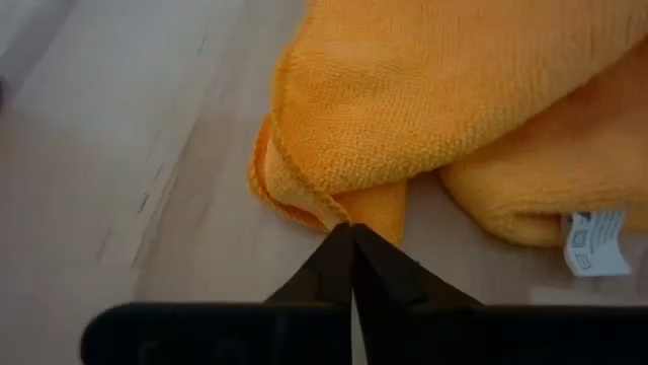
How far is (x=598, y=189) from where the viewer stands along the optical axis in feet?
0.311

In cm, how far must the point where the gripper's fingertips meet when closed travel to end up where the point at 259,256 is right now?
3.6

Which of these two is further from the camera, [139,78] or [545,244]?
[139,78]

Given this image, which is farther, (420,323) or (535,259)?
(535,259)

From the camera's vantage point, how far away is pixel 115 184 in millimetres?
137

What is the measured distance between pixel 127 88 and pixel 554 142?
18.6cm

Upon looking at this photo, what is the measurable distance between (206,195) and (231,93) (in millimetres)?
52

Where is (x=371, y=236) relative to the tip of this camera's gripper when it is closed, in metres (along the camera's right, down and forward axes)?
(0.003, -0.005, -0.016)

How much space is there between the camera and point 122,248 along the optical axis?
0.124 metres

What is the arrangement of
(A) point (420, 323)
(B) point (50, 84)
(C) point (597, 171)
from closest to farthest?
(A) point (420, 323), (C) point (597, 171), (B) point (50, 84)

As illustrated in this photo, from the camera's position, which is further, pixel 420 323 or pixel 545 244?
pixel 545 244

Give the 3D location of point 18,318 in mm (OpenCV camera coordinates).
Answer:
(-110, 48, 116)

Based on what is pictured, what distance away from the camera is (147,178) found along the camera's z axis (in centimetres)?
13.7

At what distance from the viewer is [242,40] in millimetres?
168

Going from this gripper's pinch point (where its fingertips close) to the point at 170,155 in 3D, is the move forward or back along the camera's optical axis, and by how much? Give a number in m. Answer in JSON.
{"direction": "forward", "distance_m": 0.032}

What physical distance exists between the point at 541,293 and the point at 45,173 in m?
0.201

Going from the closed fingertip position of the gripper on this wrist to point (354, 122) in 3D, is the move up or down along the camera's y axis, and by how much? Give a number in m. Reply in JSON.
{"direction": "up", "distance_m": 0.040}

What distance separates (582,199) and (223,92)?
145 mm

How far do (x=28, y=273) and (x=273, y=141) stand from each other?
0.357 ft

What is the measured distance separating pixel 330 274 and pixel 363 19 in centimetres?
10.7

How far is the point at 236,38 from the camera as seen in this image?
170mm

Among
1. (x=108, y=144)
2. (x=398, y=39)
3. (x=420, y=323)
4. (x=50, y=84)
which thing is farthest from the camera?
(x=50, y=84)

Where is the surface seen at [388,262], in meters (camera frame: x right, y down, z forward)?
(0.014, 0.018, 0.077)

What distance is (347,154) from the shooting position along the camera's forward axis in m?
0.104

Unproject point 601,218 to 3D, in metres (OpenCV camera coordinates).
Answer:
(0.083, 0.010, 0.098)

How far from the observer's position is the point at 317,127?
11.1 cm

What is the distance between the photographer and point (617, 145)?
101 millimetres
